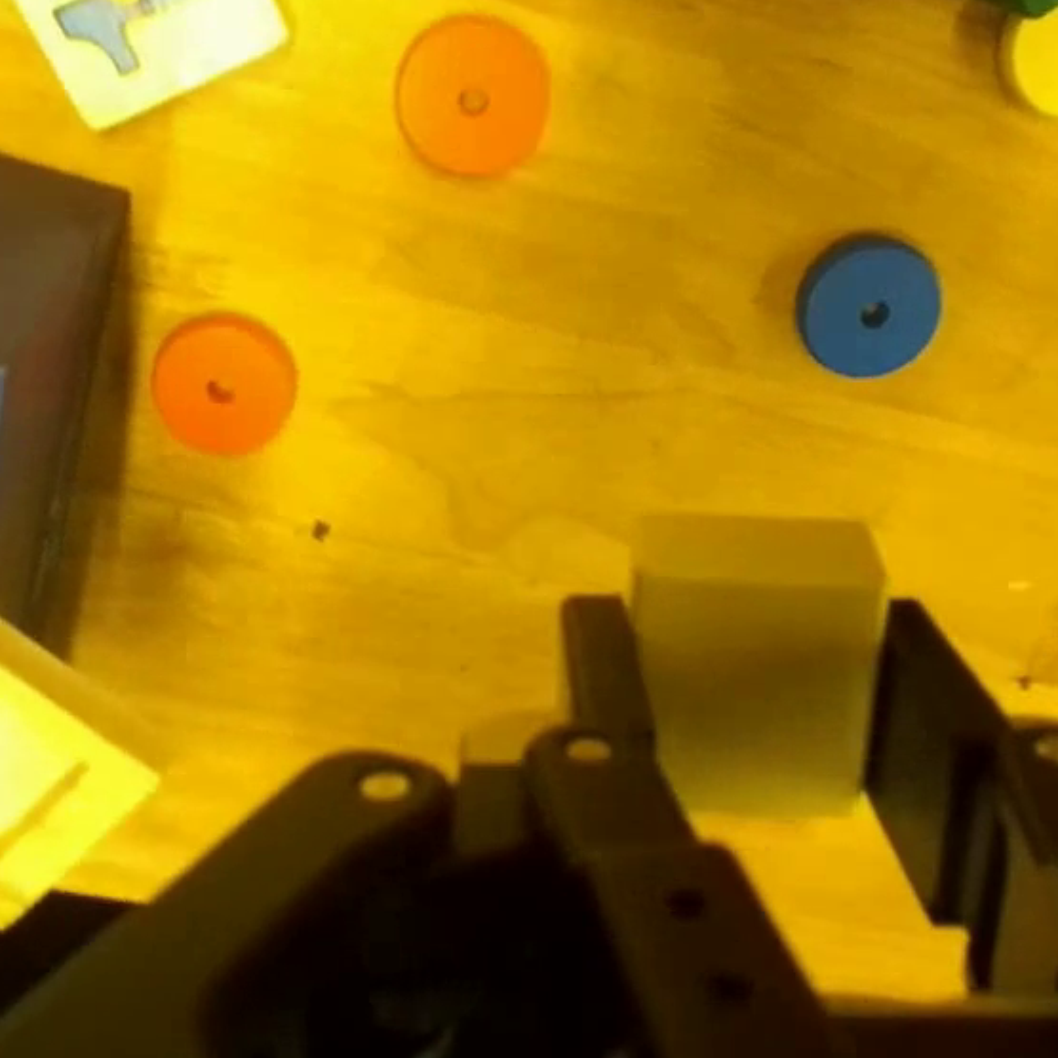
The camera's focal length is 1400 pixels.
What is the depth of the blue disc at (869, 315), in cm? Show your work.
Physical span ≈ 3.8 cm
Opposite edges: (869, 235), (869, 377)
Span in the image = 377 - 235 = 142 px
Distance = focal length * physical span / span in the image = 1400 * 3.8 / 142 = 37.5 cm
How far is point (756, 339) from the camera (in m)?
0.378
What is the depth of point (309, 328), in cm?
37.0
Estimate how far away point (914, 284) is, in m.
0.363
